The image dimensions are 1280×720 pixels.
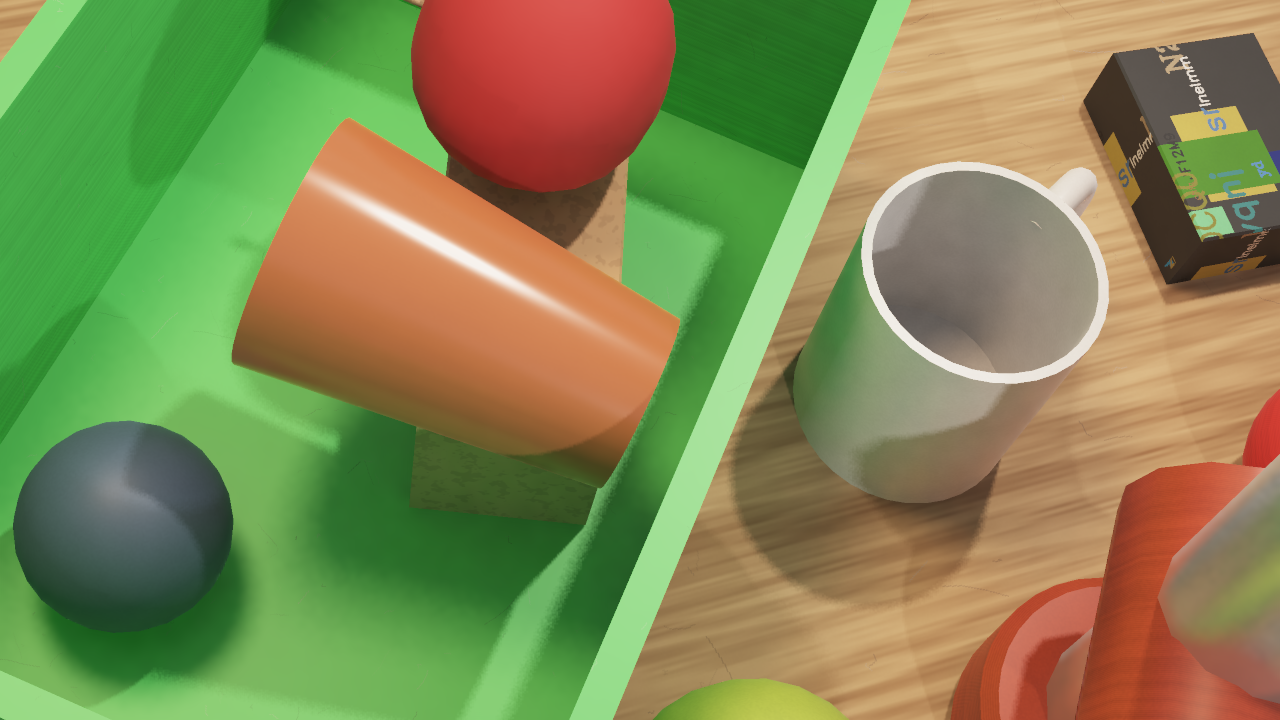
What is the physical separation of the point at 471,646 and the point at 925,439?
5.65 inches

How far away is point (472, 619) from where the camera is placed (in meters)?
0.508

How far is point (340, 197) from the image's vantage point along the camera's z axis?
0.419 metres

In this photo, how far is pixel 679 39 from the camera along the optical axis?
567mm

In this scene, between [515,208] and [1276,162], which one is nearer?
[515,208]

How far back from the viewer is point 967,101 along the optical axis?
2.055 feet

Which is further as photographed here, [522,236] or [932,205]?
[932,205]

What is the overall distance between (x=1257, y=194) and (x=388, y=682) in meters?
0.326

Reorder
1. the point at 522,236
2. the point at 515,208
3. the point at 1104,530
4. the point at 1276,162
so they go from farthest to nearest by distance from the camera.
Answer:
the point at 1276,162
the point at 1104,530
the point at 515,208
the point at 522,236

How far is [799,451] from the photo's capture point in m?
0.552

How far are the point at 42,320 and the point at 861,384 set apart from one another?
23.5 cm

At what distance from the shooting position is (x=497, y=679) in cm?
50.1

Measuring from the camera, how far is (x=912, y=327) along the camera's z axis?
57.5 centimetres

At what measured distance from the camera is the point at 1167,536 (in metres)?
0.430

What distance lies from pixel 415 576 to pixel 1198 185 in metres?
0.288

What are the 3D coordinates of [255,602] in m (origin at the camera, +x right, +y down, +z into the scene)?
(-0.109, 0.069, 0.501)

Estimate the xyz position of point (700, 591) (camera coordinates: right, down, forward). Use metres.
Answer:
(0.018, 0.069, 0.526)
